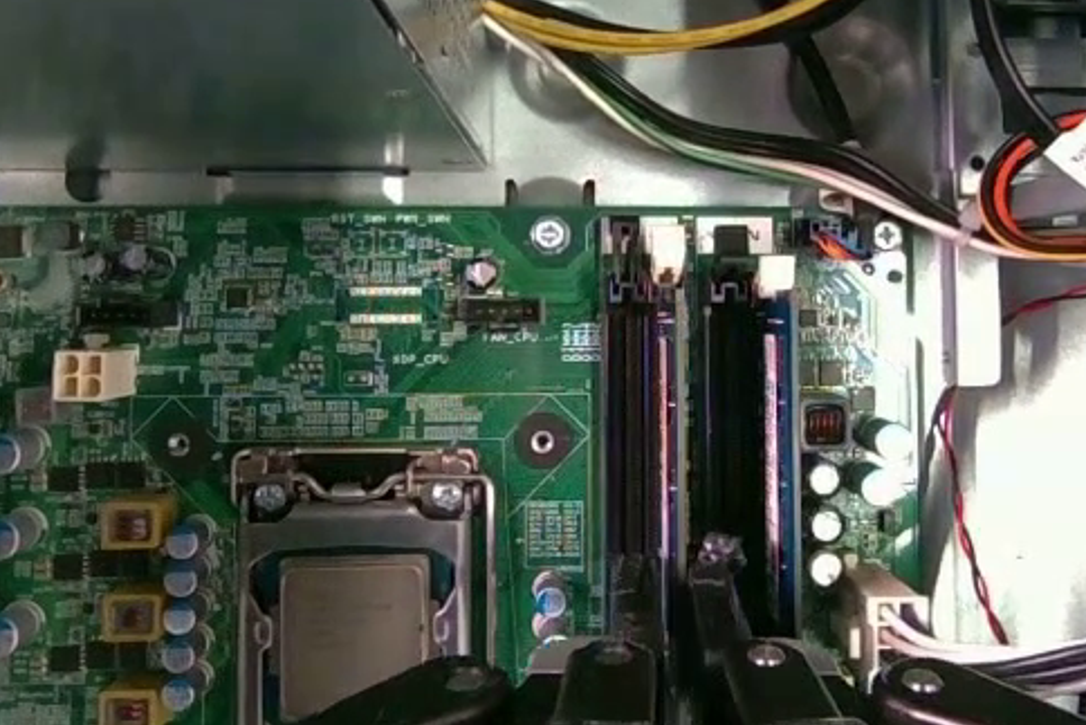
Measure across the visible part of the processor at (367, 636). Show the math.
Real span ≈ 3.1 cm
Opposite edges: (276, 639), (431, 635)
Apparent span = sqrt((431 - 276)^2 + (639 - 635)^2) = 155 px
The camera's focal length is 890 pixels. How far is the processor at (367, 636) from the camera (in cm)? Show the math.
Depth = focal length * real span / apparent span = 890 * 3.1 / 155 = 17.8 cm
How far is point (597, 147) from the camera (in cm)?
20.1
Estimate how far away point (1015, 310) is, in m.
0.207
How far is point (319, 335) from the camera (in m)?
0.186
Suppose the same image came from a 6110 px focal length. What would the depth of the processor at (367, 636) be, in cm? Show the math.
Depth = focal length * real span / apparent span = 6110 * 3.1 / 155 = 122.2 cm
